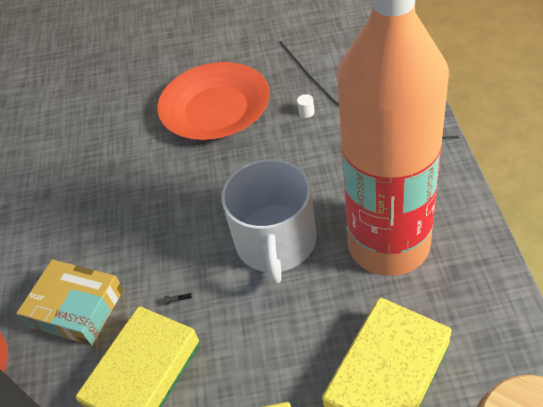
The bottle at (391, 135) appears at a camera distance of 50.3 cm.
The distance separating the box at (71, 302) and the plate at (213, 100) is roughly 33.5 cm.
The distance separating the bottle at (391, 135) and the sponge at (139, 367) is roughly 31.3 cm.
